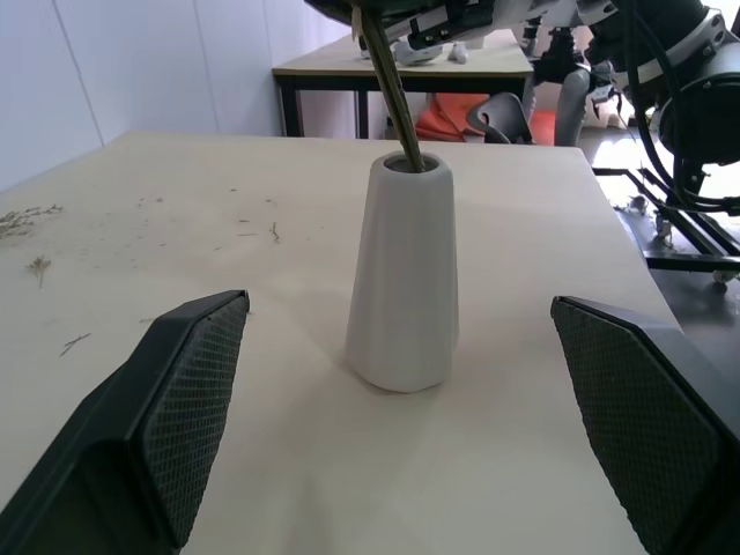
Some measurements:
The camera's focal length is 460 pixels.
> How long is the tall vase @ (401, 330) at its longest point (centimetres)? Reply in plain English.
I'd say 14.0 centimeters.
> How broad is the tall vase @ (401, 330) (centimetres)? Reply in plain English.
5.9 centimeters, roughly.
